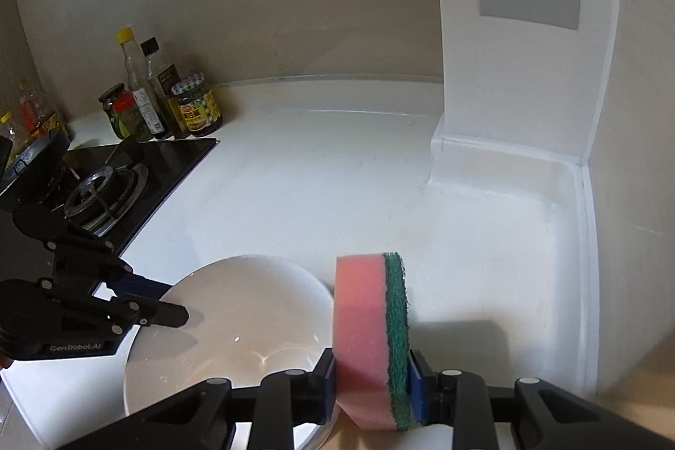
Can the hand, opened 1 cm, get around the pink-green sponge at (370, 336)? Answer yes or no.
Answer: No
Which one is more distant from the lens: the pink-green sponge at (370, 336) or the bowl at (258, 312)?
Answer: bowl
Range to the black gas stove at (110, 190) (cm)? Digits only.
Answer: 42
